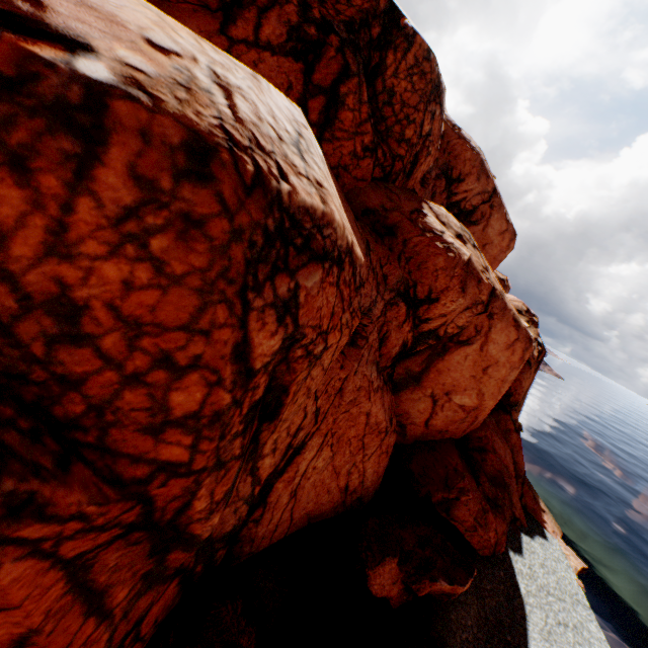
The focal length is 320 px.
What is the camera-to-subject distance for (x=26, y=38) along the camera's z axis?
310cm

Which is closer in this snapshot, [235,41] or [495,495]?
[235,41]

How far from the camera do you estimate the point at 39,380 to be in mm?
4090

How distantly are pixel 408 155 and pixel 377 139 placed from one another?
2200 mm

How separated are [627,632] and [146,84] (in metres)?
36.0

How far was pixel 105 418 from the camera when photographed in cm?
439

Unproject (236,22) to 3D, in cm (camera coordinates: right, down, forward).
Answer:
(-285, -980, 1054)

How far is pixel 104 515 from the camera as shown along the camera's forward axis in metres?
4.36

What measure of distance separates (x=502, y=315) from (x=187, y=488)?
19994mm

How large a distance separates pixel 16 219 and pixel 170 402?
107 inches

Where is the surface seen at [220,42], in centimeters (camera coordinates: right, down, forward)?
(-336, -914, 1050)

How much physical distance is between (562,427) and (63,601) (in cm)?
7832

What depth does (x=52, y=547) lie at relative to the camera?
4145 millimetres

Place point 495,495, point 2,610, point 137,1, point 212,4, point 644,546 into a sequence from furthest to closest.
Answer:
point 644,546 → point 495,495 → point 212,4 → point 137,1 → point 2,610

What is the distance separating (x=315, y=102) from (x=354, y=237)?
7.28 m

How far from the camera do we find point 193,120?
4043 mm

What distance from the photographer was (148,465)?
462 centimetres

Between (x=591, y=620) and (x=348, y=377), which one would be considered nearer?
(x=348, y=377)

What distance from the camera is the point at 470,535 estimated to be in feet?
57.9

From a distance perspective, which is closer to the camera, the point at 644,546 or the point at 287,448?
the point at 287,448

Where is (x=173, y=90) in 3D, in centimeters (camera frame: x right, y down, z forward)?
(-194, -301, 418)

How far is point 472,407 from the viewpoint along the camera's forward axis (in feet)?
69.1

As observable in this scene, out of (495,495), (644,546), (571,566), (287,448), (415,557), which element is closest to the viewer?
(287,448)
